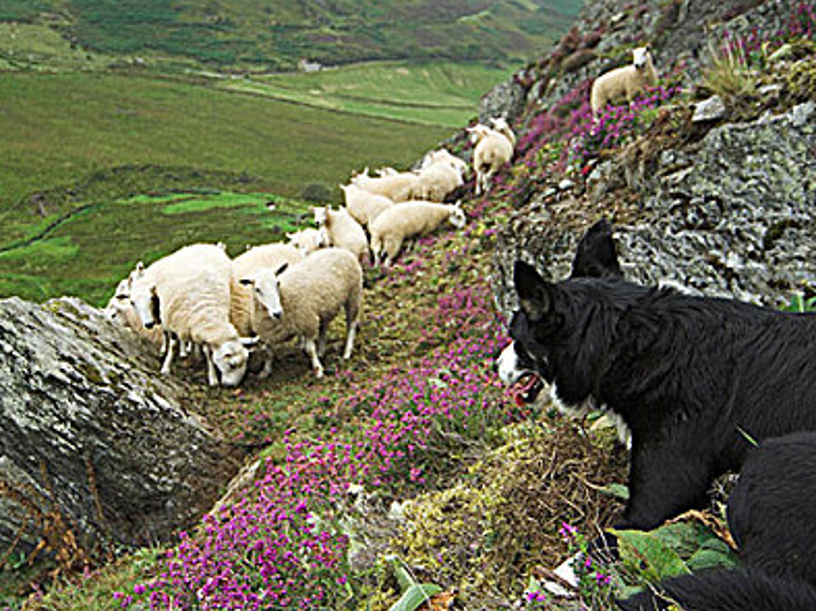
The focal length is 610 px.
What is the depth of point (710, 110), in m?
5.90
